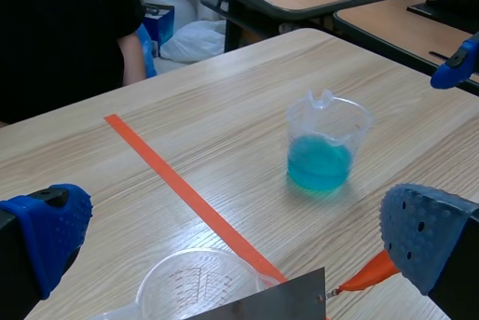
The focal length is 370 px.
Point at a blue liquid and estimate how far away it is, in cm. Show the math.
Pixel: (319, 165)
Endpoints: (288, 156), (348, 170)
Size in pixels = sqrt((348 - 288)^2 + (170 - 156)^2) = 62 px
Actual size ≈ 7.0 cm
Depth = focal length * actual size / size in pixels = 370 * 7.0 / 62 = 41.8 cm
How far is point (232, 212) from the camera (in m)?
0.419
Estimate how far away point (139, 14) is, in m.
0.769
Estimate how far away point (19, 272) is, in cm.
8.4
